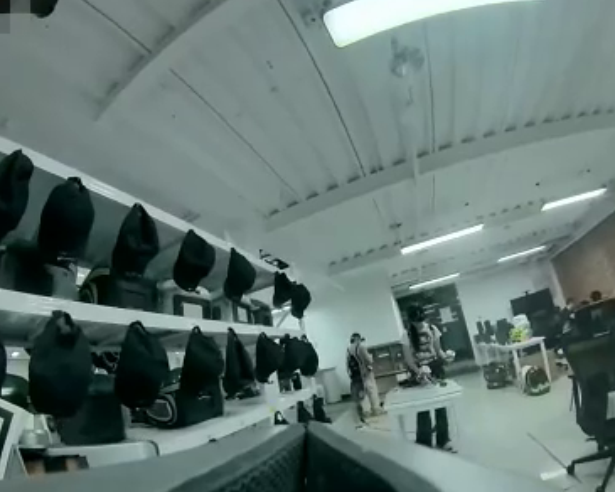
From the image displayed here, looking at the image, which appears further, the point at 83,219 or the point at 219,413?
the point at 219,413

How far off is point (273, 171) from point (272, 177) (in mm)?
84

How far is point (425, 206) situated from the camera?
327.2 cm

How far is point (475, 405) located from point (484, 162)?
3.30m

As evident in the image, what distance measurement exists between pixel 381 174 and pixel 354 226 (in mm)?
1101

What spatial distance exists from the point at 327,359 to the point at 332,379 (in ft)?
1.32

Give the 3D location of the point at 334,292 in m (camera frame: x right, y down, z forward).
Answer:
(0.527, 0.889, 4.845)

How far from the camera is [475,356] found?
404.2cm

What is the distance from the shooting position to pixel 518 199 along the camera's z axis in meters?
3.33

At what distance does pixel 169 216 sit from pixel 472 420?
3730mm

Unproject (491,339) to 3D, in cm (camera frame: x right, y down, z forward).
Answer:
(354.7, 163.9, 400.3)

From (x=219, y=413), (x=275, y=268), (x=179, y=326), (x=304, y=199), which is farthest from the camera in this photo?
(x=304, y=199)

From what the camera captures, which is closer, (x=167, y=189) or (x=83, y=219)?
(x=83, y=219)

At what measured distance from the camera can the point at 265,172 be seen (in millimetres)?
2329

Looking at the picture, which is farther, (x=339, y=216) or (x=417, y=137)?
(x=339, y=216)

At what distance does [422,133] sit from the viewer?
2.16 meters

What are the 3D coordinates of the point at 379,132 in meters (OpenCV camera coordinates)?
(0.606, -0.982, 2.112)

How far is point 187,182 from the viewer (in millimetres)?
2206

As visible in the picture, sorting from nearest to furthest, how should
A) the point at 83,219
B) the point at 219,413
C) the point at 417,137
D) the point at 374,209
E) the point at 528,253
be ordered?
the point at 83,219 < the point at 219,413 < the point at 417,137 < the point at 374,209 < the point at 528,253

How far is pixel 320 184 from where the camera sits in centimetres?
263.3

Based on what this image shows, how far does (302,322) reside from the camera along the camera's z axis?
1804 millimetres

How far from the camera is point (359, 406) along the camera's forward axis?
12.528 feet

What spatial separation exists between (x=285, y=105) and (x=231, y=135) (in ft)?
1.51
